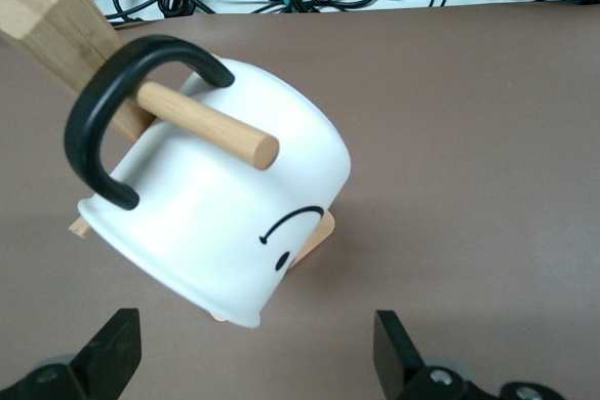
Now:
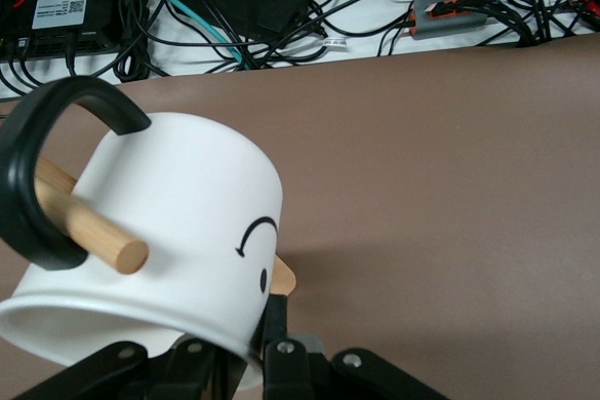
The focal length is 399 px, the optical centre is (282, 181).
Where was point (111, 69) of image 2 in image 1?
[155, 3]
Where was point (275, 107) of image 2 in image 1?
[321, 52]
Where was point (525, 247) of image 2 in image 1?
[567, 208]
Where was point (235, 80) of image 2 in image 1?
[281, 22]
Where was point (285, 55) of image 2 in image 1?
[334, 0]
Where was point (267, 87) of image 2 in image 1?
[314, 32]
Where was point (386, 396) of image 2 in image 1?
on the gripper
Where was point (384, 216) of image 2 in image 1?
[425, 169]
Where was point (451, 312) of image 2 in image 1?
[486, 265]
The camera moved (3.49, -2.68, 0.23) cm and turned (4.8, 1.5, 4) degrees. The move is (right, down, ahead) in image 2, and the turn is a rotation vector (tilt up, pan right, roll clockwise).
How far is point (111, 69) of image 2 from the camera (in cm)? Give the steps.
Same point in image 1: (155, 3)
Lens distortion: small
Without the rotation = (155, 3) rotated by (-4.8, -1.5, -4) degrees = (137, 50)
Shift in x = 137 - 111 = 26 px
Pixels from centre = 137 - 282 = -145 px
Depth = (focal length * move right - pixels from centre * move ahead) / shift = (399 * 3.49 - (-145) * 0.23) / 26 = (1392.51 - (-33.35)) / 26 = 1425.86 / 26 = 54.8 cm
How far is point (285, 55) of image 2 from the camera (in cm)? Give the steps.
Same point in image 1: (334, 0)
Lens distortion: small
Without the rotation = (334, 0) rotated by (-4.8, -1.5, -4) degrees = (311, 37)
Shift in x = 311 - 285 = 26 px
Pixels from centre = 311 - 282 = 29 px
Depth = (focal length * move right - pixels from centre * move ahead) / shift = (399 * 3.49 - 29 * 0.23) / 26 = (1392.51 - 6.67) / 26 = 1385.84 / 26 = 53.3 cm
